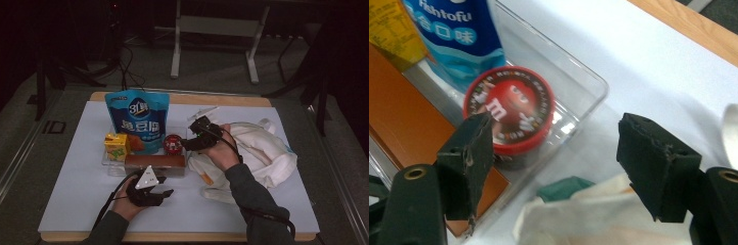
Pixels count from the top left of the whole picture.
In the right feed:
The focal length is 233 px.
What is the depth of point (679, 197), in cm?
7.1
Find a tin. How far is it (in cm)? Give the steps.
Pixel: (513, 110)
Edge pixels: (482, 74), (542, 141)
Span in pixels = √((542 - 482)² + (141 - 74)²) = 90 px
Real span ≈ 6.7 cm
Depth = focal length × real span / span in pixels = 233 × 6.7 / 90 = 17.3 cm
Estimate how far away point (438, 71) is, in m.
0.240
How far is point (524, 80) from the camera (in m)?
0.170
